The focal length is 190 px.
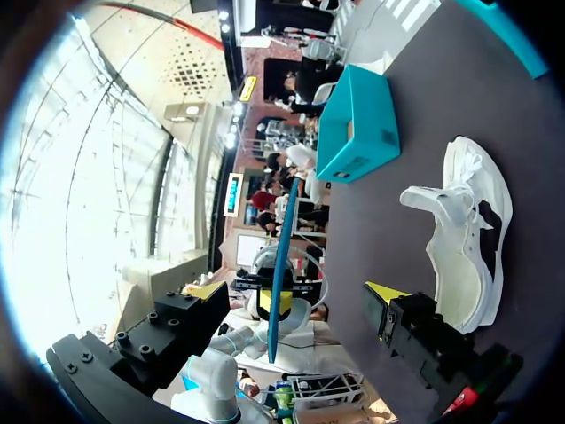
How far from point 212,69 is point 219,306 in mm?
6797

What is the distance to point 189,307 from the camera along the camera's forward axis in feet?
0.211

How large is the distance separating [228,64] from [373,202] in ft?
22.255

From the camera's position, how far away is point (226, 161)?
254.05 inches

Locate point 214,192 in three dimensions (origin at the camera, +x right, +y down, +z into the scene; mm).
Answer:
(-2568, -721, 6676)

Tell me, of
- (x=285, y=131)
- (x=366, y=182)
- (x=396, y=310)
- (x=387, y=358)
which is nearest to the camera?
(x=396, y=310)

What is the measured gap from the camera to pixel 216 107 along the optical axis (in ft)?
17.819

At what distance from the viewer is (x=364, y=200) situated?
0.586 m

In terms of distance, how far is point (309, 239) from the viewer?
2.757 m

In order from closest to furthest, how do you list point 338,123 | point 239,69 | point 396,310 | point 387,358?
1. point 396,310
2. point 387,358
3. point 338,123
4. point 239,69

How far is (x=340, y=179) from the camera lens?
0.687 m

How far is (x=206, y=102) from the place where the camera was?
5214 mm

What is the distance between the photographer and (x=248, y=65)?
16.499ft

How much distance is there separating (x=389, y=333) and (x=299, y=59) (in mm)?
6394

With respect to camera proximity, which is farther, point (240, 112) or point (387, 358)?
point (240, 112)

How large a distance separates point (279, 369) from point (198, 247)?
658.6 cm

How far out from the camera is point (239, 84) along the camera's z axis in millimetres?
5322

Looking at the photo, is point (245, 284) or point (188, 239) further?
point (188, 239)

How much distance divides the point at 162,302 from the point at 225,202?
273.13 inches

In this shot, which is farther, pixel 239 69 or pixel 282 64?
pixel 239 69

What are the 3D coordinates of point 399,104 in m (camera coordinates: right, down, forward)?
(0.315, -0.303, 0.377)

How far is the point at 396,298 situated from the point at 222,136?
6.926 meters

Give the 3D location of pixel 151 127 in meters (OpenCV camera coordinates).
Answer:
(-4.199, -2.683, 4.386)
